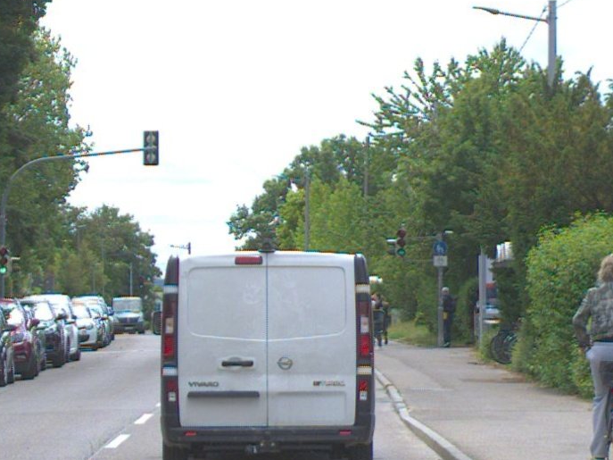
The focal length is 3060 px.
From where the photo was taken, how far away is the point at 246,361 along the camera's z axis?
2539 centimetres

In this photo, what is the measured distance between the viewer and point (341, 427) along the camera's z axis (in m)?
25.4

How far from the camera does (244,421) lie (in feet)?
83.8

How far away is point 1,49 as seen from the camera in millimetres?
69822

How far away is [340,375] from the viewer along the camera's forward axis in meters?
25.4

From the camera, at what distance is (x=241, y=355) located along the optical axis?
999 inches

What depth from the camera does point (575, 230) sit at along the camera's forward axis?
2240 inches
